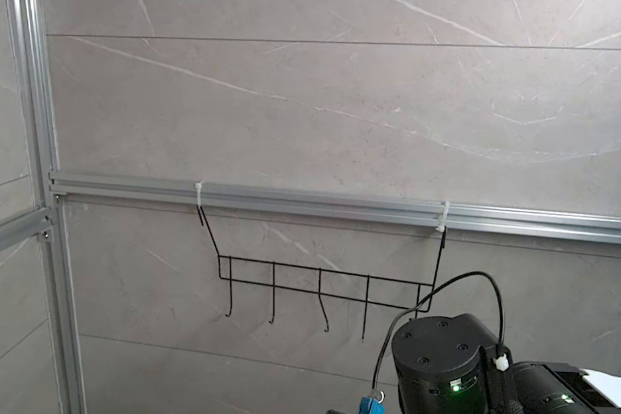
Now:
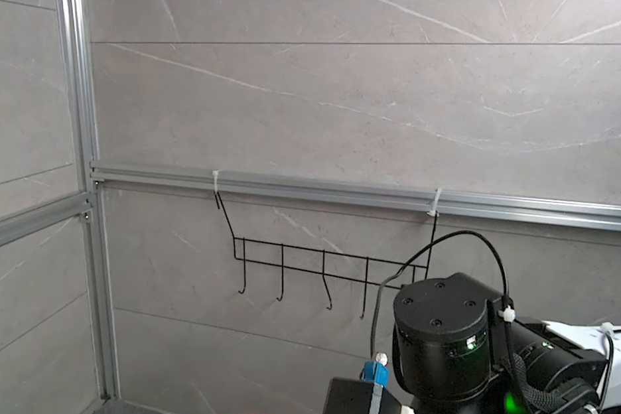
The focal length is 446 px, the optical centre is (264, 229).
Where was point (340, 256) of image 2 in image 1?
[338, 274]
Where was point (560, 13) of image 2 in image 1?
[578, 16]
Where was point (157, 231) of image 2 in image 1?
[130, 249]
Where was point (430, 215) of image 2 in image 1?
[438, 231]
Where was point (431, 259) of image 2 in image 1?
[435, 275]
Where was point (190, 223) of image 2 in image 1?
[168, 240]
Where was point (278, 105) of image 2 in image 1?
[269, 110]
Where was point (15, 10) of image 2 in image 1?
out of view
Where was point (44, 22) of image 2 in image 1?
out of view
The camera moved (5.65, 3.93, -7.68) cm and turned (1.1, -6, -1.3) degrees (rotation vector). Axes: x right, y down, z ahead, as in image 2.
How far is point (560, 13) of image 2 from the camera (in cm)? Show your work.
Same point in image 1: (578, 16)
Lens distortion: small, but non-square pixels can throw off triangulation
Estimated depth ≈ 58.4 cm
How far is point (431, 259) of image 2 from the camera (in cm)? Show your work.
Same point in image 1: (435, 275)
Lens distortion: small
With the camera's turn undone = (435, 275) rotated by (-1.1, 6, 1.3) degrees = (490, 291)
Shift in x = 490 - 431 = 59 px
Pixels from centre = 490 - 264 = 226 px
Depth = (focal length × move right - pixels from centre × move ahead) / shift = (446 × 5.65 - 226 × (-7.68)) / 59 = (2519.9 - (-1735.68)) / 59 = 4255.58 / 59 = 72.1 cm
